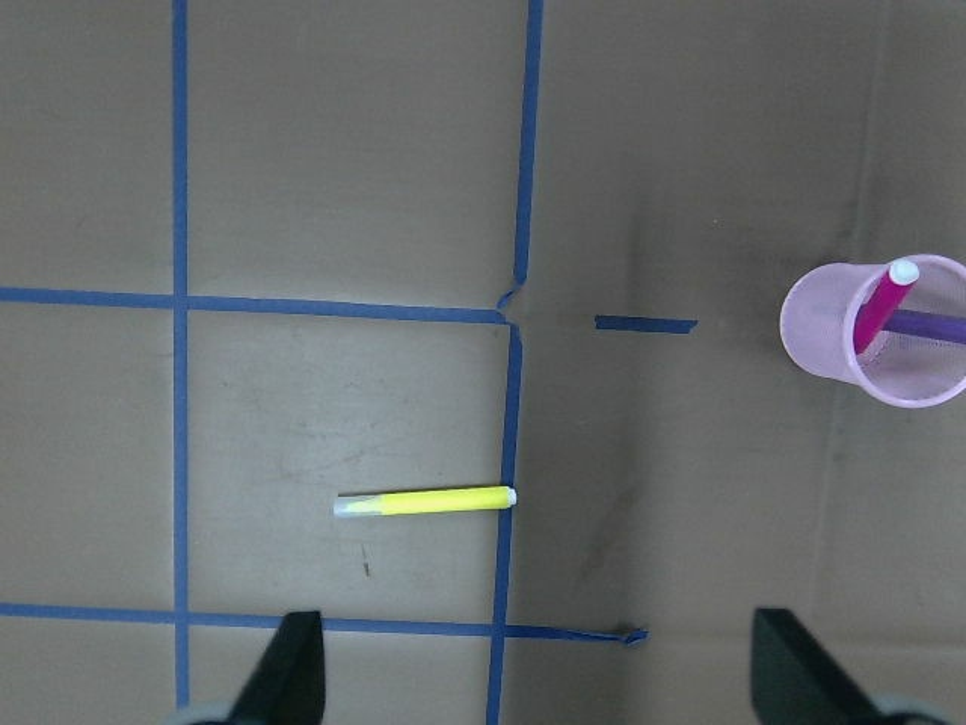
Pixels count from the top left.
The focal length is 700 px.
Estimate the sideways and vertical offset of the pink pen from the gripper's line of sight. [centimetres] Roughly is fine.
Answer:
Right: 22 cm, then up: 8 cm
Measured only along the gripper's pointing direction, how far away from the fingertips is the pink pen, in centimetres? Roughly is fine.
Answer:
24 cm
